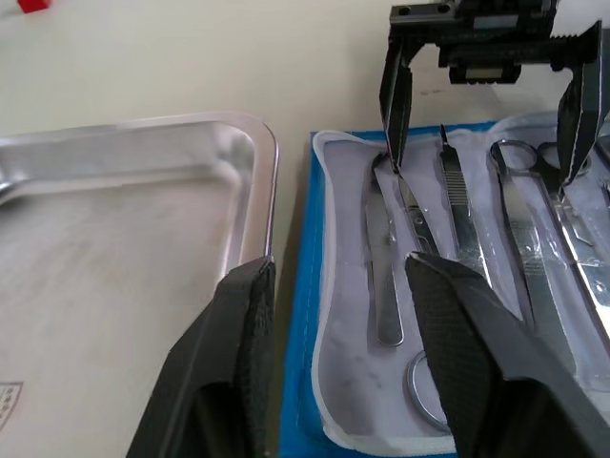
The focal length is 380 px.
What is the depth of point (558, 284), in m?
0.142
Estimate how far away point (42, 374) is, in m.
0.158
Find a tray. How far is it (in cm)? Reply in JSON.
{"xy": [128, 217], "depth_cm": 21.3}
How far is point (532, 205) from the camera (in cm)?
16.8
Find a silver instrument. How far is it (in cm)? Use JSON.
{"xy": [382, 238], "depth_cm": 16.8}
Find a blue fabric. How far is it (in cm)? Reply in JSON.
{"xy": [303, 439], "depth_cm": 12.0}
